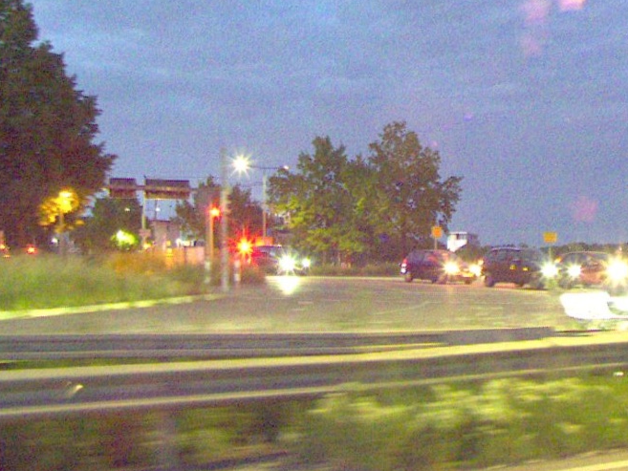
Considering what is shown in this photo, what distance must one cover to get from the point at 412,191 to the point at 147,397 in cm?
6563

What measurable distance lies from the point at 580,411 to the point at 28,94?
40278 mm

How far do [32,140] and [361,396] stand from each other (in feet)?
125

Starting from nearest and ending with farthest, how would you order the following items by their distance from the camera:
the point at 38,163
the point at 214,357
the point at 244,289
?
the point at 214,357
the point at 244,289
the point at 38,163

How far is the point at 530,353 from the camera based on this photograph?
7.83m

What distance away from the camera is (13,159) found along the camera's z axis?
143 ft

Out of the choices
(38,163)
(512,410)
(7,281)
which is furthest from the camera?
(38,163)

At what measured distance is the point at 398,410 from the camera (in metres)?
6.42

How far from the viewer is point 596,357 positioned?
8333 mm

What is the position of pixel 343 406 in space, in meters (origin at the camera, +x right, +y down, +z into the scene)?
(0.21, 1.14, 6.53)

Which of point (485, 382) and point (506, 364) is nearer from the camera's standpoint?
point (485, 382)

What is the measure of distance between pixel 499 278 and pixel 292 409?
98.8 feet

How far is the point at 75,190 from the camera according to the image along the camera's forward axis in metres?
41.9

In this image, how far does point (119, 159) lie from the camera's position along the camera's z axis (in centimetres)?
4420

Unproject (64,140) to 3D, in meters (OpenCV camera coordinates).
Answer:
(-11.75, -4.29, 44.78)

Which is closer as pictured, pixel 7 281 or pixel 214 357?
pixel 214 357

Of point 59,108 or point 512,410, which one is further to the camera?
point 59,108

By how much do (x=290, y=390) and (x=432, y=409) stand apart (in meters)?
1.01

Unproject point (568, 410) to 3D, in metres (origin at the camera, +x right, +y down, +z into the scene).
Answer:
(1.98, 1.30, 7.25)

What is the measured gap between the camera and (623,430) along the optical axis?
732cm

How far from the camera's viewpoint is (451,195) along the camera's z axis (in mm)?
72315

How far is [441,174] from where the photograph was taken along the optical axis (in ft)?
242

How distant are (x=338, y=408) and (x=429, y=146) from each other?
2678 inches
